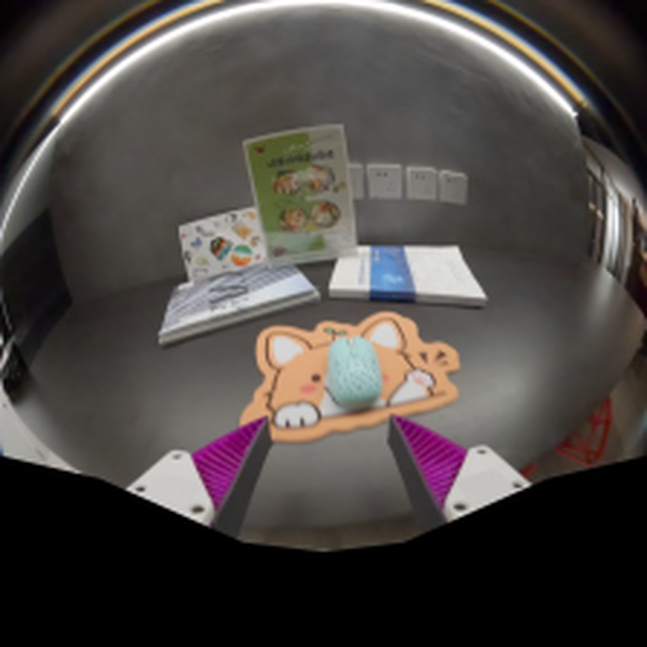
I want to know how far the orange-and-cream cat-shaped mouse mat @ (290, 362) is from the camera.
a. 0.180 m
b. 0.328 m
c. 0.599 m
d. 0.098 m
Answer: b. 0.328 m
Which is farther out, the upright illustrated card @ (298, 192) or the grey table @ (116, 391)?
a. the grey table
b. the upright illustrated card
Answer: b. the upright illustrated card
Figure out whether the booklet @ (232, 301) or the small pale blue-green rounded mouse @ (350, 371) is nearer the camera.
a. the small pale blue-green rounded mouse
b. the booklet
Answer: a. the small pale blue-green rounded mouse
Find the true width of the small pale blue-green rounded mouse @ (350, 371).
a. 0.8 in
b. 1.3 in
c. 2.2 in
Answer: c. 2.2 in
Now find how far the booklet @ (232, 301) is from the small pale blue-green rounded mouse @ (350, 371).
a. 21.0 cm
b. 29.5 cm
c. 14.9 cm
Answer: b. 29.5 cm
